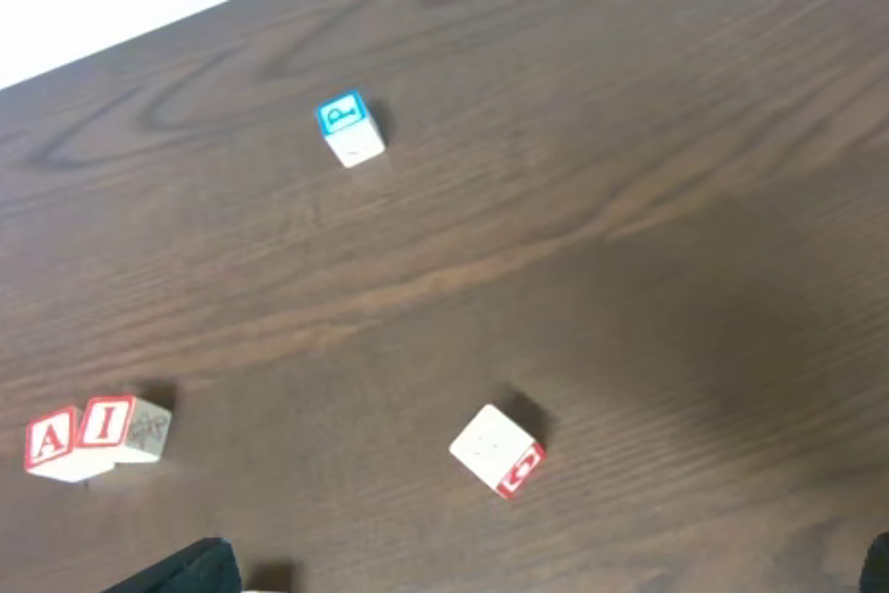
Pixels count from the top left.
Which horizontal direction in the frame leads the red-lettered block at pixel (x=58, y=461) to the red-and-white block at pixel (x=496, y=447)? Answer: right
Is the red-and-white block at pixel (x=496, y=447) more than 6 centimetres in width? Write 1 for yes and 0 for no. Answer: 0
